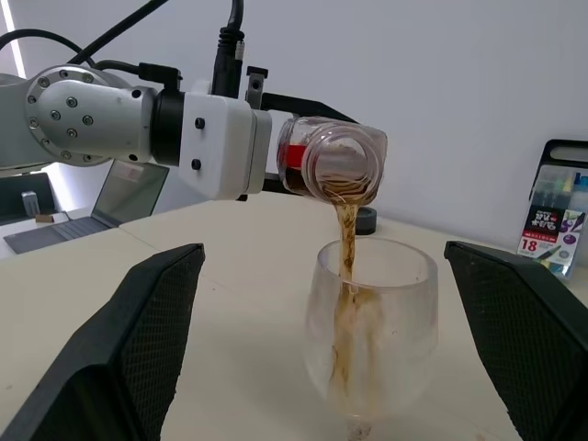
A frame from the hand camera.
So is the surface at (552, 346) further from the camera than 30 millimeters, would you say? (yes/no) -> yes
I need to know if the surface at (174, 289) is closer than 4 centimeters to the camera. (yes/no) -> no
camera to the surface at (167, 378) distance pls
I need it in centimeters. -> approximately 7.4 centimeters
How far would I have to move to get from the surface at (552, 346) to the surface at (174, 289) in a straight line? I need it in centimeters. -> approximately 7.3 centimeters
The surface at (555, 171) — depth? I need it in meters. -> approximately 0.521 meters
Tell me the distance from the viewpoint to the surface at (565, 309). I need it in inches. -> approximately 2.5 inches
